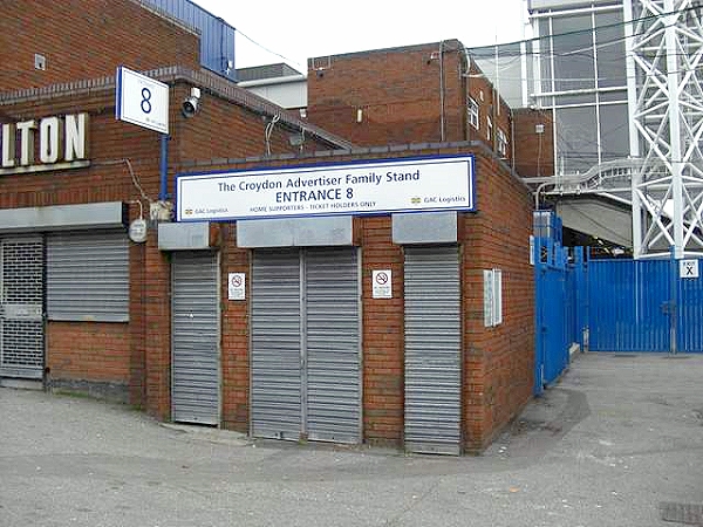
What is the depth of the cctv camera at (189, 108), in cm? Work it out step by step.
Edges: (190, 96), (190, 117)
Real span ≈ 27.8 cm
Span in pixels = 117 - 96 = 21 px
Focal length ≈ 740 px
Depth = focal length * real span / span in pixels = 740 * 27.8 / 21 = 979.6 cm
